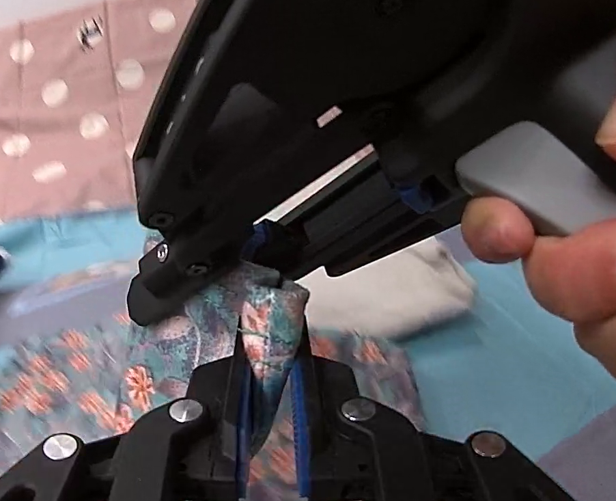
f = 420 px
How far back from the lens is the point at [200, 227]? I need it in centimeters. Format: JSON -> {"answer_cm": 11.2}
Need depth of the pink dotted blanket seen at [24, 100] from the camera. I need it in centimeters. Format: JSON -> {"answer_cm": 82.6}
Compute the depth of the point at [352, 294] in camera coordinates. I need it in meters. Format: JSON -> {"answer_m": 0.324}
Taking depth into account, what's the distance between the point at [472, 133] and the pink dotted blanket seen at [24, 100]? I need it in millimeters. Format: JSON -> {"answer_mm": 1111}
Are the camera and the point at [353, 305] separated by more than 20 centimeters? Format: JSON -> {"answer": true}
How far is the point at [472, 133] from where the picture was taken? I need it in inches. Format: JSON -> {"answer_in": 3.1}
